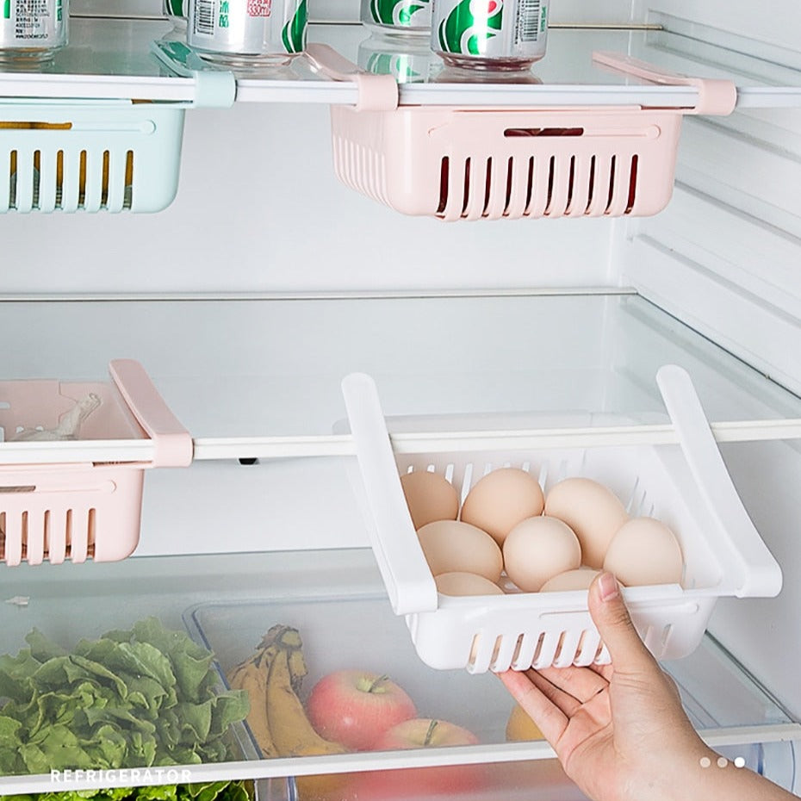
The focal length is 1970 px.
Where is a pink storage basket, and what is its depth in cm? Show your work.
Location: (514, 152)
Opposite edges: (335, 158), (731, 110)
Apparent span = sqrt((731 - 335)^2 + (158 - 110)^2) = 399 px
Real span: about 21.7 cm
Depth = focal length * real span / apparent span = 1970 * 21.7 / 399 = 107.1 cm
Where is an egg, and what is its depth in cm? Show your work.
Location: (502, 501)
Opposite edges: (461, 519), (538, 483)
Apparent span = sqrt((538 - 461)^2 + (519 - 483)^2) = 85 px
Real span: about 5.0 cm
Depth = focal length * real span / apparent span = 1970 * 5.0 / 85 = 115.9 cm
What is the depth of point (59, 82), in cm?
97.1
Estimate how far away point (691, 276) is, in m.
1.289
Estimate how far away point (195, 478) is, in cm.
132.6
